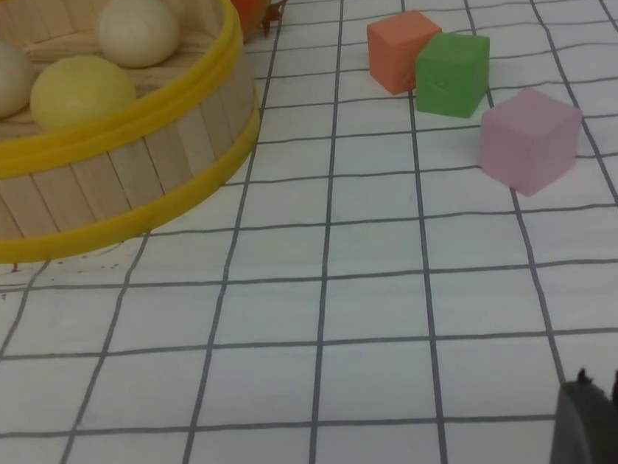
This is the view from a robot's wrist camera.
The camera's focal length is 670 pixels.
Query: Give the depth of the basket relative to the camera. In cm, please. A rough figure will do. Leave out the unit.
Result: 31
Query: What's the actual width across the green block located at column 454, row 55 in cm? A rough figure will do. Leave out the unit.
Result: 4
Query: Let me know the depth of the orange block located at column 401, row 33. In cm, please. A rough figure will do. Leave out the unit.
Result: 41
